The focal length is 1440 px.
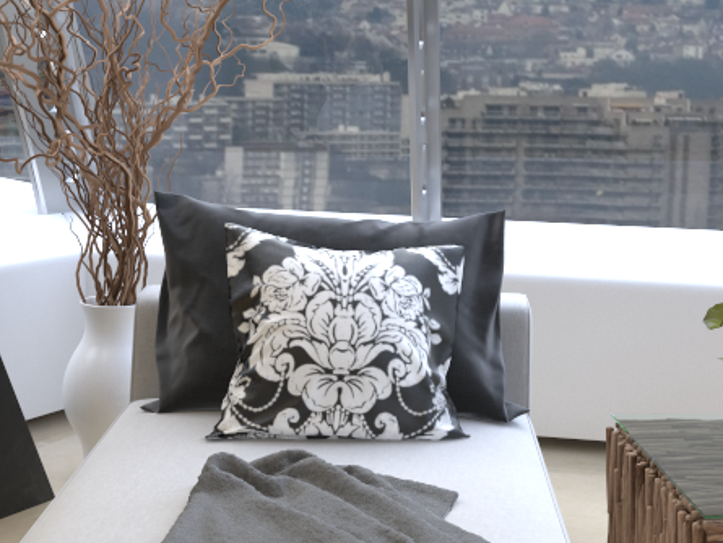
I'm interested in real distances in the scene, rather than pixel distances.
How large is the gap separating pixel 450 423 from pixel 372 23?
7.13 ft

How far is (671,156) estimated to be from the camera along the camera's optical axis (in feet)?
17.6

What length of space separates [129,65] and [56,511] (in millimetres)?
2842

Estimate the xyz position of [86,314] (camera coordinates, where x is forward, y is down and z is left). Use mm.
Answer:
(4728, 135, 883)

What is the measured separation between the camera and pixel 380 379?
11.8 feet

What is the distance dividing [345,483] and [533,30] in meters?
2.65

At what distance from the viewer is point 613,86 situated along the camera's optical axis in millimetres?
5288

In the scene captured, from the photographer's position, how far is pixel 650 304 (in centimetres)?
501

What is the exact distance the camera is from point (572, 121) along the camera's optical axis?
17.7 ft

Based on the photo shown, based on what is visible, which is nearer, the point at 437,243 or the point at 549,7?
the point at 437,243

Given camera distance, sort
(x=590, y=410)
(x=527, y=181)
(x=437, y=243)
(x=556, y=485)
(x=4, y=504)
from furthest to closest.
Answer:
1. (x=527, y=181)
2. (x=590, y=410)
3. (x=556, y=485)
4. (x=4, y=504)
5. (x=437, y=243)

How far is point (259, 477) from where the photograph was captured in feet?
10.2

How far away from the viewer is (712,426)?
3.92m

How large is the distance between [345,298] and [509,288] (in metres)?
1.56

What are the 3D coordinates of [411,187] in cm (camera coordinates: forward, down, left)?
(532, -31, -19)

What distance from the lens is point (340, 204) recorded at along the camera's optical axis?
574 cm

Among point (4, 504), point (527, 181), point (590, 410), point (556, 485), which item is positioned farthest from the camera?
point (527, 181)

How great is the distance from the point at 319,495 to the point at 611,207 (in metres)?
2.79

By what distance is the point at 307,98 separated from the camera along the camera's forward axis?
5565 millimetres

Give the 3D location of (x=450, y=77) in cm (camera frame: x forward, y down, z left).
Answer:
(540, -73, -34)

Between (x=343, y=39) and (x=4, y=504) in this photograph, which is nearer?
(x=4, y=504)

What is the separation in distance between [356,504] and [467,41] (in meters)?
2.71
